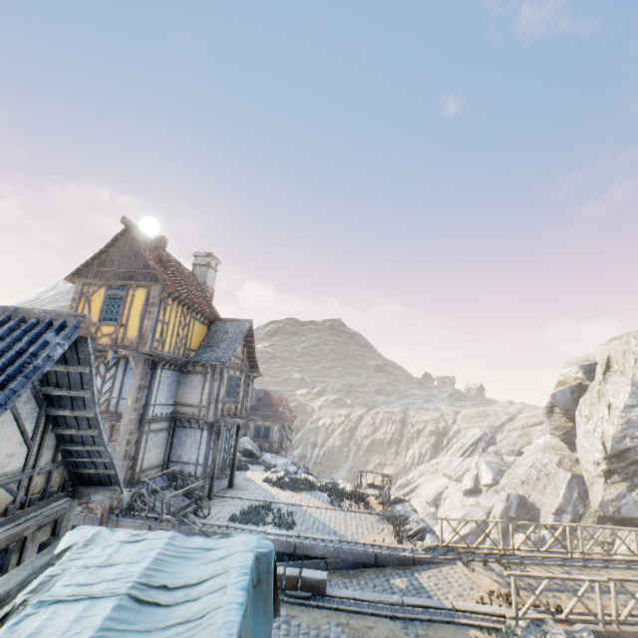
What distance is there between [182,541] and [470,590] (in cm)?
1014

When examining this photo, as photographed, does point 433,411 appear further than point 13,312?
Yes

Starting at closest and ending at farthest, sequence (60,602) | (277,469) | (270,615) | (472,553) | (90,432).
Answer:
(60,602) → (270,615) → (90,432) → (472,553) → (277,469)

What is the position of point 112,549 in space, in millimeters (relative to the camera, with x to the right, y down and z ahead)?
(-3085, 3442, 4758)

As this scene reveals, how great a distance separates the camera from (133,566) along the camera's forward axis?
14.3 feet

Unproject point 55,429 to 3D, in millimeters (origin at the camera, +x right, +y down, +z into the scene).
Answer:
(-4446, 1857, 5379)

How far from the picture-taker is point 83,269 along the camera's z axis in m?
14.9

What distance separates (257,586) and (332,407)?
244 feet

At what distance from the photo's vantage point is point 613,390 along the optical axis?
2538cm

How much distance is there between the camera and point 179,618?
3.65 metres

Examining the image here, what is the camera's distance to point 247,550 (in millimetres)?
5066

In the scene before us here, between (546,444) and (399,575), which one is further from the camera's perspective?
(546,444)

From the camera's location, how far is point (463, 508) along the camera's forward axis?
112 feet

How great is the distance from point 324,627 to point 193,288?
16.7 meters

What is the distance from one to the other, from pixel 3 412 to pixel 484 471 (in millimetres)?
42975

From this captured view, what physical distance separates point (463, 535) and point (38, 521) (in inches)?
1389

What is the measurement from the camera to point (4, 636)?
3.04 m

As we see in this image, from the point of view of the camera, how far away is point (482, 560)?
477 inches

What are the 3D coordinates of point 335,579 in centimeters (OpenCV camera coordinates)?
(60, 952, 1165)

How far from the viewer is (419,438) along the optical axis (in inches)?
2345

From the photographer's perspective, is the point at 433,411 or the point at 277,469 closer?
the point at 277,469

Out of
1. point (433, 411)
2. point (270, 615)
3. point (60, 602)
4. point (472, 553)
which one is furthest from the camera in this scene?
point (433, 411)

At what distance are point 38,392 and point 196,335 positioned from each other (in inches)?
536
